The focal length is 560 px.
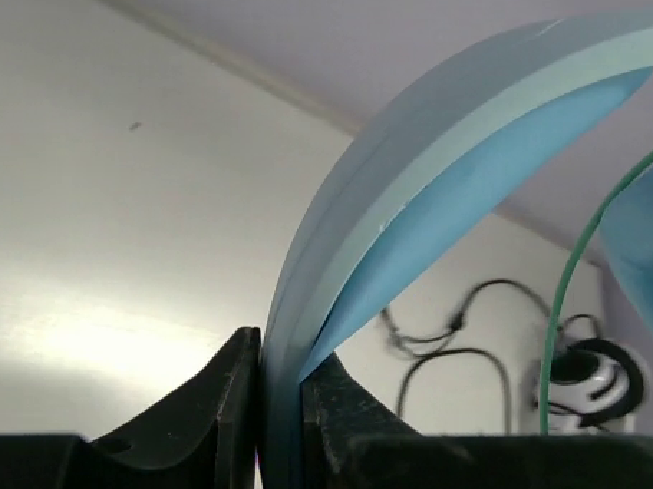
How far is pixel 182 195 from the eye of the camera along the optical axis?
442mm

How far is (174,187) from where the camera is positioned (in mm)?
439

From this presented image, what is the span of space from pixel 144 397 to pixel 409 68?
14.13 inches

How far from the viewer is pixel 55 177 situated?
15.04 inches

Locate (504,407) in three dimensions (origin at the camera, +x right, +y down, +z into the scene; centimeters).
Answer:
(20.0, 18.4, 63.0)

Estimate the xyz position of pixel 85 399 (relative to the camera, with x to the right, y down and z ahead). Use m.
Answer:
(-0.158, 0.101, 0.354)

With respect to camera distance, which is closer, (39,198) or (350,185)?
(350,185)

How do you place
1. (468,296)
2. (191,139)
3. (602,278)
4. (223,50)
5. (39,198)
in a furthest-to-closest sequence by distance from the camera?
(602,278), (468,296), (223,50), (191,139), (39,198)

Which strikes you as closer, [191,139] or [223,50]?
[191,139]

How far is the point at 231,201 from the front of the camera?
47.0 cm

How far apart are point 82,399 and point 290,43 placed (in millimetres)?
336

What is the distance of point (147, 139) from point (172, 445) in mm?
396

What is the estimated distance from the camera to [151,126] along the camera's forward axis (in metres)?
0.44

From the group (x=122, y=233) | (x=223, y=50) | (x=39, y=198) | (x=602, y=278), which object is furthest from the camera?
(x=602, y=278)

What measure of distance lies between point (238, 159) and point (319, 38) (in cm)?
12.5

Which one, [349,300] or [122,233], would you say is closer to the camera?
[349,300]

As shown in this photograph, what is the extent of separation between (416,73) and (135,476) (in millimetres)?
517

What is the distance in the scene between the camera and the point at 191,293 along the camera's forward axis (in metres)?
0.42

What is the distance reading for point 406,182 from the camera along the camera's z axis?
10.1 centimetres

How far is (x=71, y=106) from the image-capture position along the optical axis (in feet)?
1.32

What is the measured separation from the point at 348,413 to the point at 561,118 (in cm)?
7.2

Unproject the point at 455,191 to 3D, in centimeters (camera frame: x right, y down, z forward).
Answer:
(2.5, -1.0, 11.1)

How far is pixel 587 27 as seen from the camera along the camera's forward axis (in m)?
0.11
